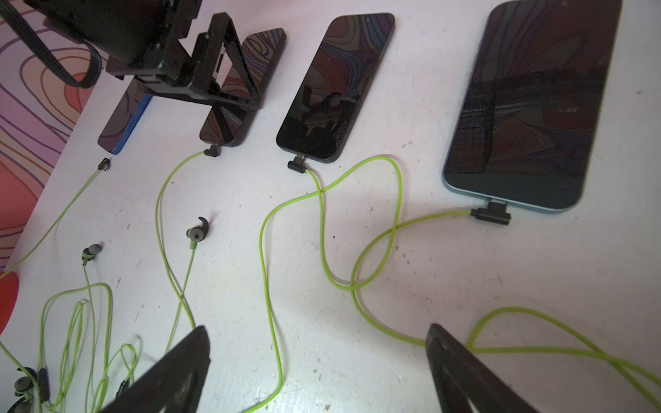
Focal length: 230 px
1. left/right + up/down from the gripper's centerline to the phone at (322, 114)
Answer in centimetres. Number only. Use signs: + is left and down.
(-0.1, -6.3)
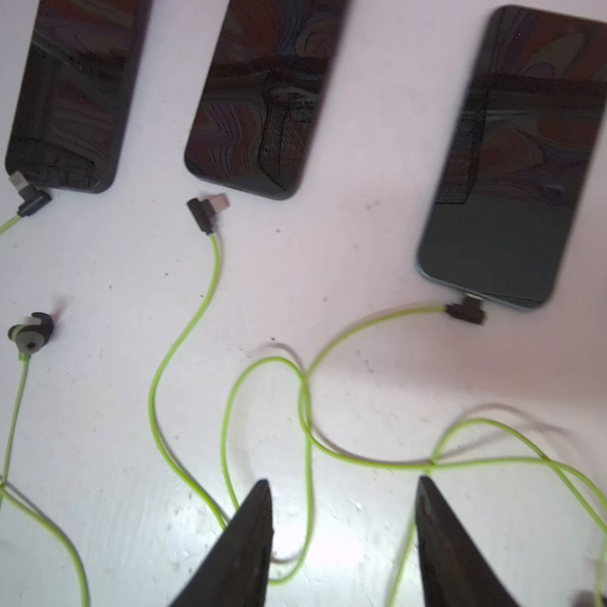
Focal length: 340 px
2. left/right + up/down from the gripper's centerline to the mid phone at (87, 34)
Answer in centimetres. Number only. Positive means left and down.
(16.5, -13.4)
